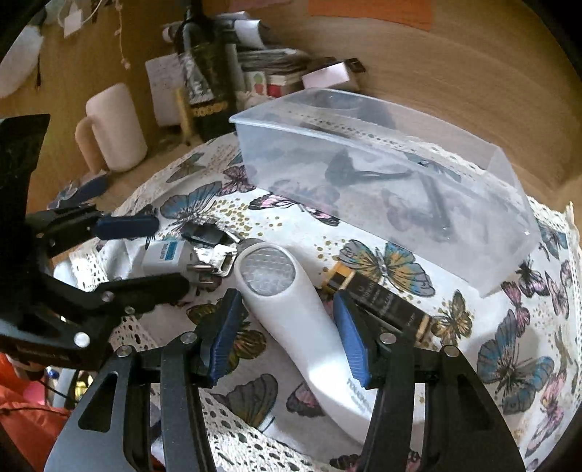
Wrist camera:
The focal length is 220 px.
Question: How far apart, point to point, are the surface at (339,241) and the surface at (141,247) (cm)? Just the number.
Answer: 17.7

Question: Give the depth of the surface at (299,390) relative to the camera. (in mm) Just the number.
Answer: 106

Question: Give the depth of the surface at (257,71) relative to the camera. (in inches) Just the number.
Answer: 10.5

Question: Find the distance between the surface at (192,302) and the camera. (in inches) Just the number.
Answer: 5.7

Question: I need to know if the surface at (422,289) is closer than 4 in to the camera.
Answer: no

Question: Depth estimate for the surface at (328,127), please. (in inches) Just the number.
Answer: 11.6

